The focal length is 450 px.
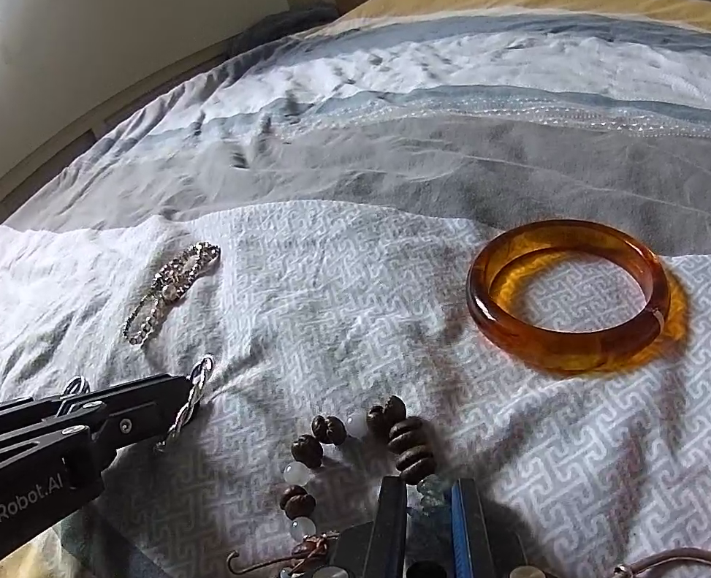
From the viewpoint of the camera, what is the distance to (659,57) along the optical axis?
43.9cm

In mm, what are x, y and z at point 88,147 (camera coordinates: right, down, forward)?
(-948, -537, 1336)

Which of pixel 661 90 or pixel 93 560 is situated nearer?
pixel 93 560

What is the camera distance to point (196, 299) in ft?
0.719

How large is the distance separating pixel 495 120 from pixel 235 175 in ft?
0.658

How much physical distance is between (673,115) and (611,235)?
0.216 m

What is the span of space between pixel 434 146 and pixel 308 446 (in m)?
0.215

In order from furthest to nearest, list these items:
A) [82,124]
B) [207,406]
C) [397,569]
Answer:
[82,124], [207,406], [397,569]

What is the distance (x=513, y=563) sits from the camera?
7.3 centimetres

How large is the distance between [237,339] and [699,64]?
0.619m

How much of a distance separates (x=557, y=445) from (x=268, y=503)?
0.086 metres

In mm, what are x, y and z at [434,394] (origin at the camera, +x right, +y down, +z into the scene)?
(24, 33, 135)

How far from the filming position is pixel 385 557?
77 mm

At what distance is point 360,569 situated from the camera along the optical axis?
0.245 ft

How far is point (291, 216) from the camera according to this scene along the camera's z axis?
9.47 inches

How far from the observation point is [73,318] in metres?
0.256

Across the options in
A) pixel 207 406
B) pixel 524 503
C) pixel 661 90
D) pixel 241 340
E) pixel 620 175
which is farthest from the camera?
pixel 661 90

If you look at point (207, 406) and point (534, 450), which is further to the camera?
point (207, 406)

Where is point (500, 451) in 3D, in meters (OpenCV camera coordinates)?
(0.040, 0.045, 0.114)

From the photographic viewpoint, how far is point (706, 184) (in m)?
0.184

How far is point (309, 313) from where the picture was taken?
0.594 ft

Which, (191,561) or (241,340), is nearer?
(191,561)

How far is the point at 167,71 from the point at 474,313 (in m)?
1.822
